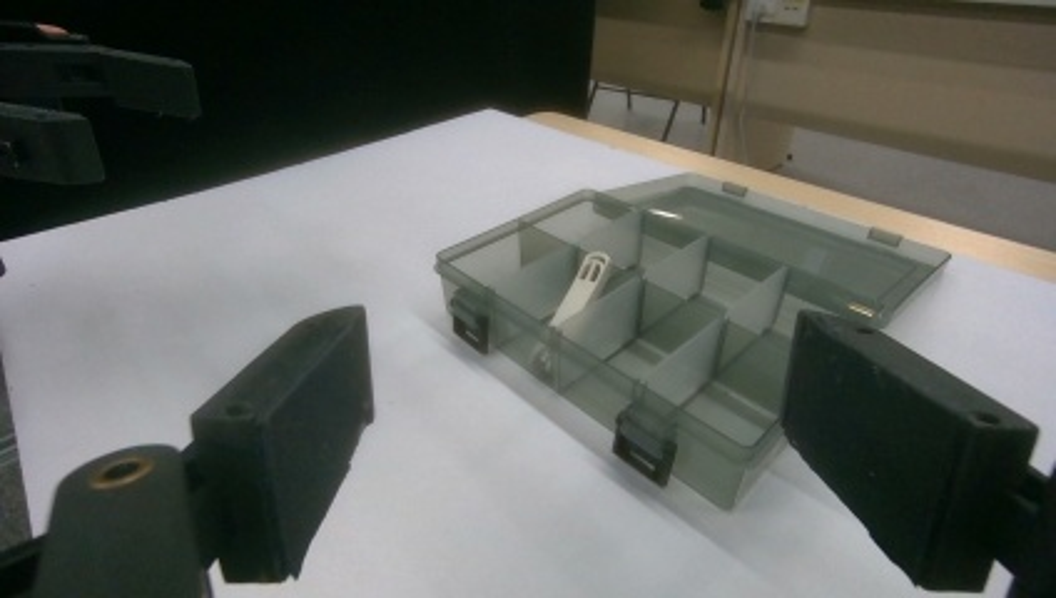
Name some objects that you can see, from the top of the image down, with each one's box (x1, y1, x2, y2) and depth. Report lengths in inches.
gray plastic compartment box: [436, 174, 949, 508], 9.2 in
white plastic strip: [550, 252, 610, 326], 11.5 in

